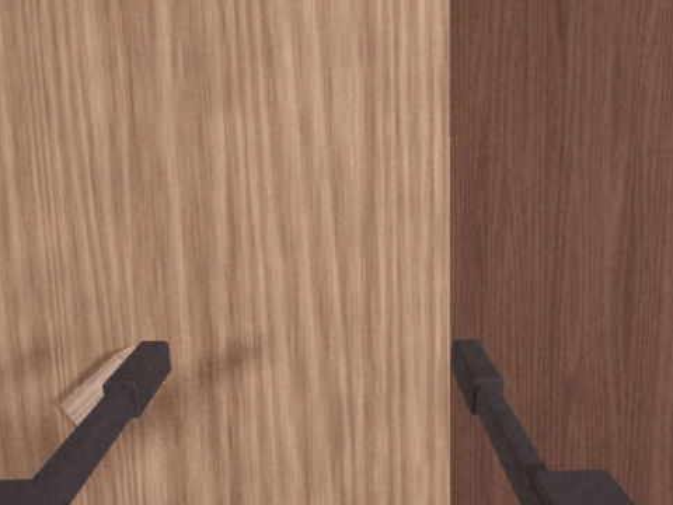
- the spot at pixel 157,169 depth: 12.4 inches
- camera-nearest of the spot at pixel 132,152 and the spot at pixel 599,132: The spot at pixel 132,152
- the spot at pixel 262,195 distance from viewpoint: 12.0 inches
- the spot at pixel 511,117 distance from viewpoint: 40.8 inches
- viewer distance to the spot at pixel 612,220: 40.3 inches
